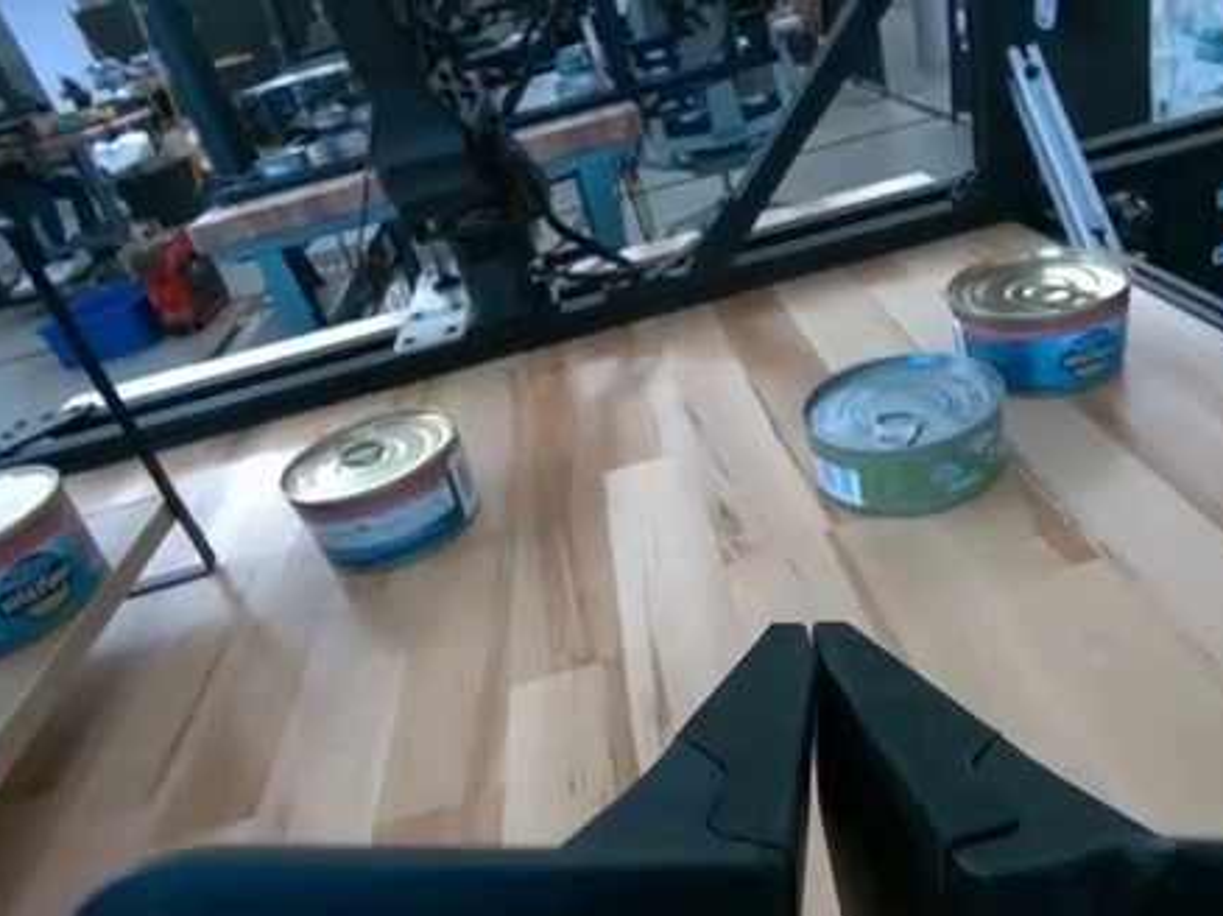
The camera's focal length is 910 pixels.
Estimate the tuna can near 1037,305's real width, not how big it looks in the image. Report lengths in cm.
7.6 cm.
